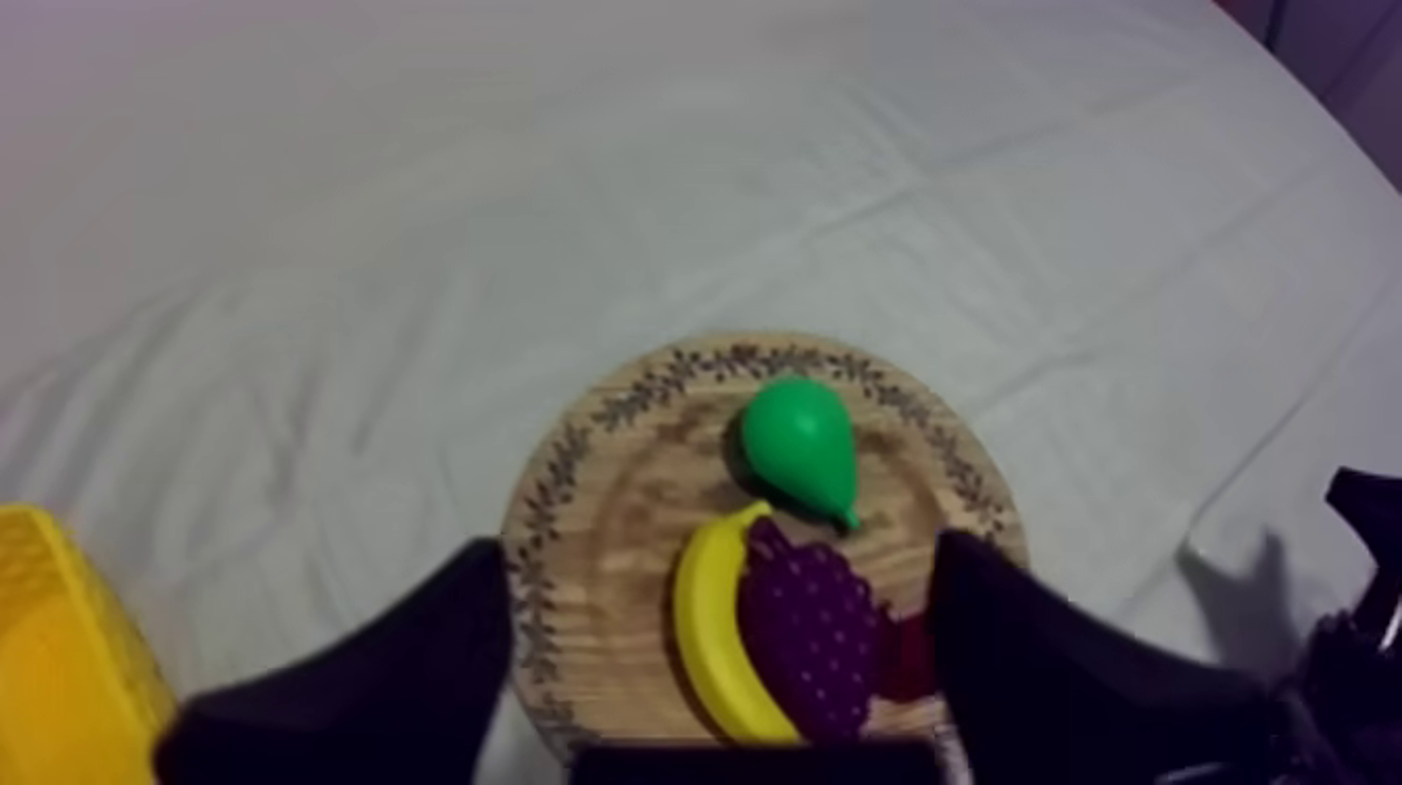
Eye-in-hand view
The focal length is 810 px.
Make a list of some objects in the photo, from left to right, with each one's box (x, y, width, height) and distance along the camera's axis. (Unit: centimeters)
- yellow plastic basket: [0, 505, 173, 280], 37.6 cm
- round wooden plate: [503, 334, 523, 426], 47.2 cm
- yellow toy banana: [674, 501, 125, 242], 41.2 cm
- purple toy grapes: [739, 518, 150, 223], 41.6 cm
- green toy pear: [741, 378, 116, 152], 45.4 cm

